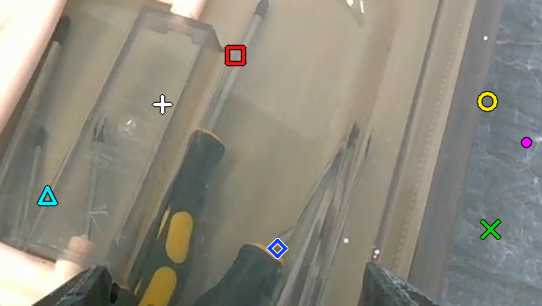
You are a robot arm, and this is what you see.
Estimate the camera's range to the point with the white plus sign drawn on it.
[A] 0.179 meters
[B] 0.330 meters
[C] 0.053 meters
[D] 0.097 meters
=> A
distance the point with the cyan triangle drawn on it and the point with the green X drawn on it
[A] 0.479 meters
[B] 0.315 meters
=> B
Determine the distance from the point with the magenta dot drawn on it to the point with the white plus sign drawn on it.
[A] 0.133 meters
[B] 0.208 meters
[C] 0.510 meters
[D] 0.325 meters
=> D
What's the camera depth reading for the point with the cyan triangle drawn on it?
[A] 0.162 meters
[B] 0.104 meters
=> A
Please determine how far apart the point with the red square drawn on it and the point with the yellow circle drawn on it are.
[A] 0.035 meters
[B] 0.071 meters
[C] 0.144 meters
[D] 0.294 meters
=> D
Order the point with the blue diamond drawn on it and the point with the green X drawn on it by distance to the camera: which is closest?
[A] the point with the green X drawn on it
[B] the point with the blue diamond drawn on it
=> B
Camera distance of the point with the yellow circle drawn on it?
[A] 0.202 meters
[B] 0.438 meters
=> B
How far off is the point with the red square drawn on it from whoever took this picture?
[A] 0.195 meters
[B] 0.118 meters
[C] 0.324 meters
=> A
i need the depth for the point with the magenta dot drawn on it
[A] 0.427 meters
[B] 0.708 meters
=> A
